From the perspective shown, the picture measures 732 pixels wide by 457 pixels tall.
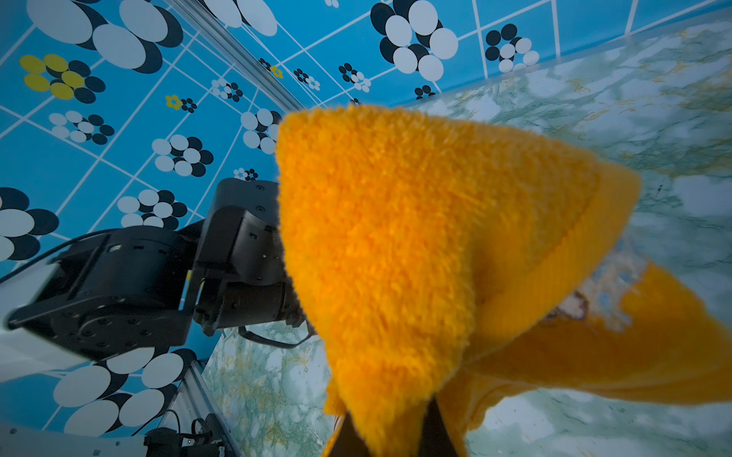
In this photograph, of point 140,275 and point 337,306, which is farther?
point 140,275

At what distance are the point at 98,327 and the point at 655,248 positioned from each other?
435 mm

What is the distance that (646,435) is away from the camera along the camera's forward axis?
200 mm

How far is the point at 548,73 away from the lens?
0.396 m

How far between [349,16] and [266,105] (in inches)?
14.94

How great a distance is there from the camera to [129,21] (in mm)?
550

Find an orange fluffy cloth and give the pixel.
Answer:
(395,237)

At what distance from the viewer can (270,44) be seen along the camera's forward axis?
649mm

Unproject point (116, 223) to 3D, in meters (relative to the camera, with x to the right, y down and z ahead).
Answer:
(-0.578, -0.001, 0.558)

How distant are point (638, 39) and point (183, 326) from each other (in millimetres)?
585

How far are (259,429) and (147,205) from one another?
52.0 cm

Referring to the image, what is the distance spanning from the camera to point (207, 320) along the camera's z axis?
195 millimetres

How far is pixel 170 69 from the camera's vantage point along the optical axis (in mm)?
602

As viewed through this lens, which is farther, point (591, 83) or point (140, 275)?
point (591, 83)

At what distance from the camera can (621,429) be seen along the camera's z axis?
208mm

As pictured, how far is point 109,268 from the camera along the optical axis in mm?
154

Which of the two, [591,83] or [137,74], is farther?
[137,74]

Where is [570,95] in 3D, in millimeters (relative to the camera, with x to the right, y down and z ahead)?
(265, -168, 359)
